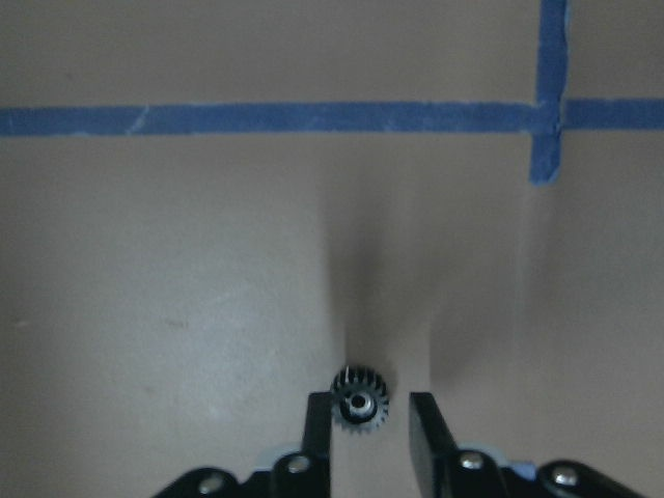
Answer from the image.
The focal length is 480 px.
[request] How far across, left or right, is the small dark bearing gear at (360, 404) from the jaws? Answer in a sentence.
[reply] With respect to the gripper tips, the lateral displacement of the small dark bearing gear at (360, 404) is 2 mm to the left.
[request] What depth does the camera see the small dark bearing gear at (360, 404) at? Answer in a sentence.
[reply] The estimated depth of the small dark bearing gear at (360, 404) from the camera is 176 mm.
